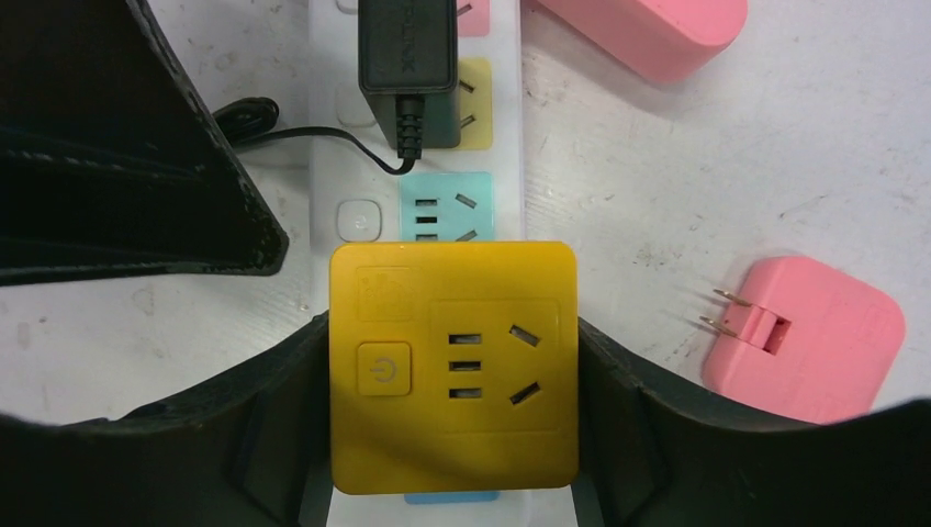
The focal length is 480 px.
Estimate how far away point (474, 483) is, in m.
0.109
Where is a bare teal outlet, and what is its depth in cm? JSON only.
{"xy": [447, 200], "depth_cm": 17.2}
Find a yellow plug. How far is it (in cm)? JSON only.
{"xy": [453, 313], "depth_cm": 11.1}
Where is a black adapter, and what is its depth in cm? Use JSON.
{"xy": [408, 33], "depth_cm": 12.5}
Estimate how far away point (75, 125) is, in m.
0.091
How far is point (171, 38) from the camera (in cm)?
21.3
